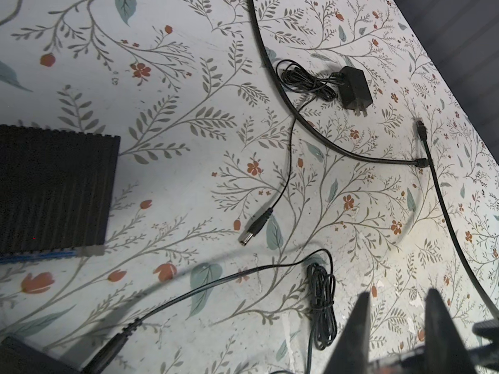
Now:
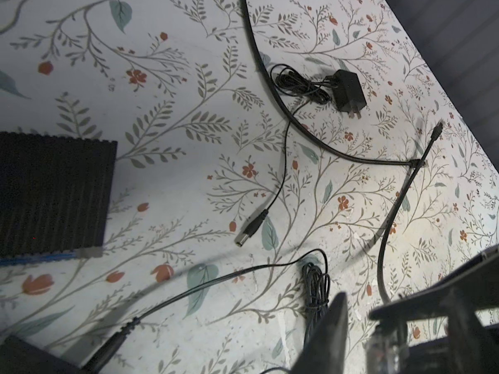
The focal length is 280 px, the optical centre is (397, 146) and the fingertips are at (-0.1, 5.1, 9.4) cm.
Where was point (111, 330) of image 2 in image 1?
[113, 331]
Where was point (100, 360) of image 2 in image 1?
[100, 362]
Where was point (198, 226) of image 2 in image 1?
[202, 224]
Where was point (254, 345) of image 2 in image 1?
[257, 347]
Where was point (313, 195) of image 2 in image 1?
[318, 194]
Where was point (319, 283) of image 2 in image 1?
[324, 284]
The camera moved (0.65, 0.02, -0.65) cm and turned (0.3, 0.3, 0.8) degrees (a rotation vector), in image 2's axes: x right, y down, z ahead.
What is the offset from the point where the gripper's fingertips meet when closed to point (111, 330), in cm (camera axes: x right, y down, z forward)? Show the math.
Match in image 1: (113, 331)
Lens distortion: small
With the camera's turn undone = (113, 331) rotated by (-0.3, -0.3, -0.8) degrees = (112, 338)
Disparity in y = 338 - 330 = 8 px, too small to triangulate
Estimated depth ≈ 17.2 cm
Right of the camera ≈ -17.7 cm
Down from the camera ≈ 10.6 cm
Offset = (right, down, depth) - fingertips = (-17.7, 10.6, 17.2) - (-0.1, 5.1, 9.4) = (-17.6, 5.5, 7.8) cm
Between the fingers? no
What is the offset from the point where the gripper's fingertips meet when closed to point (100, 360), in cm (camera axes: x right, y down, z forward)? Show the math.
Match in image 1: (100, 362)
Lens distortion: small
With the camera's turn undone = (100, 362) rotated by (-0.3, -0.3, -0.8) degrees = (99, 370)
Disparity in y = 370 - 360 = 10 px
Pixels from centre = 370 - 146 = 224 px
Depth = (focal length · move down - pixels from centre · move ahead) / disparity = (280 · 0.02 - 224 · (-0.65)) / 10 = (5.6 - (-145.6)) / 10 = 151.2 / 10 = 15.1 cm
Right of the camera ≈ -16.2 cm
Down from the camera ≈ 10.8 cm
Offset = (right, down, depth) - fingertips = (-16.2, 10.8, 15.1) - (-0.1, 5.1, 9.4) = (-16.1, 5.7, 5.7) cm
Between the fingers? no
